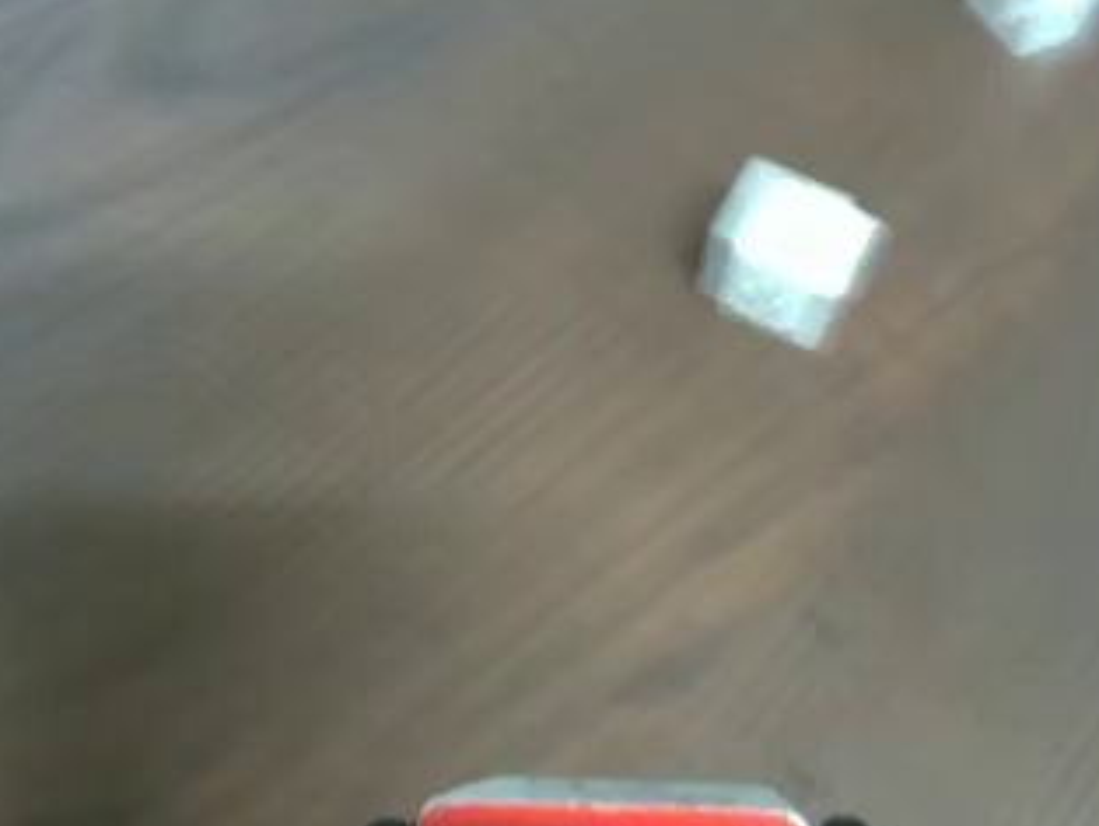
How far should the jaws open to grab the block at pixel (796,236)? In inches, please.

1.6 in

